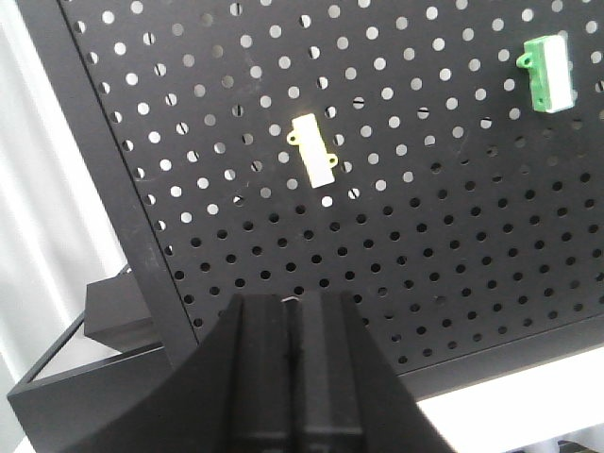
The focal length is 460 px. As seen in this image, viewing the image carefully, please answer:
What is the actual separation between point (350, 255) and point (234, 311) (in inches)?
6.80

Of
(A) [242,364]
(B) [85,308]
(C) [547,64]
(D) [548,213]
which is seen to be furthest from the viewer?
(B) [85,308]

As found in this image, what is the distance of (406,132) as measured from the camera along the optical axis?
252 mm

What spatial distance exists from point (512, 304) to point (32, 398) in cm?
31.7

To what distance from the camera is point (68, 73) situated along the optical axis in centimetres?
23.9

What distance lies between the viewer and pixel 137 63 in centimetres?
23.9

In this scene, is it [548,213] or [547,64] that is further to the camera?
[548,213]

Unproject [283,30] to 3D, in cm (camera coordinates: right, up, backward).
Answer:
(-0.4, 8.9, -23.7)

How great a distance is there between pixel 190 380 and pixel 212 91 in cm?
19.2

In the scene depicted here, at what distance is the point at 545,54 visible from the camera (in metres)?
0.229

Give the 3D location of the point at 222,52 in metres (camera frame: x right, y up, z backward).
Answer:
(-0.036, 0.079, -0.240)

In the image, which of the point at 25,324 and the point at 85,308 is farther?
the point at 25,324

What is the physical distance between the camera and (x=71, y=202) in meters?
1.004

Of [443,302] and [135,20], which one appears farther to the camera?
[443,302]

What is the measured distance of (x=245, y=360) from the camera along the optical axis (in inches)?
3.38

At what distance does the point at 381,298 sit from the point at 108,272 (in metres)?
0.894

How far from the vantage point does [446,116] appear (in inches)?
9.88

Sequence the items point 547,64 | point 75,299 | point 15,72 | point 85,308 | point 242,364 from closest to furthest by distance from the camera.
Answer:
point 242,364
point 547,64
point 85,308
point 15,72
point 75,299

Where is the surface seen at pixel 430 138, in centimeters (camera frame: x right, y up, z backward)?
(7.6, 3.7, -25.6)

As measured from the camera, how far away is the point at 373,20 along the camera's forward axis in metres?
0.238

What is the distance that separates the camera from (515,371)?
0.291 meters

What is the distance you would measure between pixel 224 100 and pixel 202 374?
18.9 cm

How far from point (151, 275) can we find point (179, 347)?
48 mm
